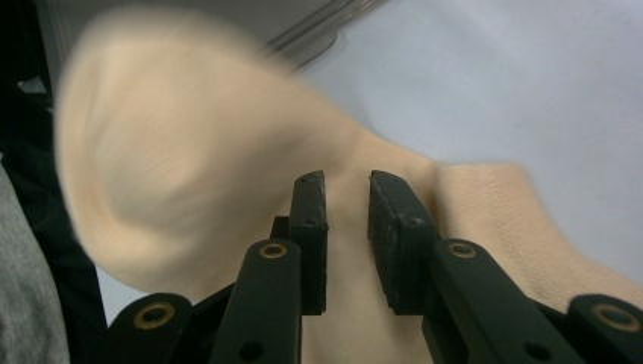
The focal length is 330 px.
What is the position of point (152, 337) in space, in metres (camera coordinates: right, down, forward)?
(-0.026, 0.024, 0.051)

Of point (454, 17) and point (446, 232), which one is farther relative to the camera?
point (454, 17)

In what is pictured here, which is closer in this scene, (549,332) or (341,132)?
(549,332)

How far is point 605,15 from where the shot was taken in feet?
0.373

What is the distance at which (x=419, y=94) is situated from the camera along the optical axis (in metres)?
0.124

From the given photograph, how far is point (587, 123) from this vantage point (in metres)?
0.105

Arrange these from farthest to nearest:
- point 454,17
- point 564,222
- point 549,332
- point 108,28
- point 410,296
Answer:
point 108,28
point 454,17
point 564,222
point 410,296
point 549,332

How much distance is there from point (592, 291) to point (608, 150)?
0.049 m

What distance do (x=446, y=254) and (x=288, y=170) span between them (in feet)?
0.206

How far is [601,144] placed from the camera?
0.335 ft

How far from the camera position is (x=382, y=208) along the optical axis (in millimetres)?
85

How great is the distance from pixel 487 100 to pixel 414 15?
48 mm

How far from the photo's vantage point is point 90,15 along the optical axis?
0.637 ft

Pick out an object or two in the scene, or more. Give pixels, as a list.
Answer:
- beige sock [197,173]

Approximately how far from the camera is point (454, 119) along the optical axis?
0.386 ft

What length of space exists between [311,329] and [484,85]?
102 millimetres

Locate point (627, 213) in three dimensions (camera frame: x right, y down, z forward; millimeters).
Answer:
(89, 9, 95)

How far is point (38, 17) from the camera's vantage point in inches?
8.14
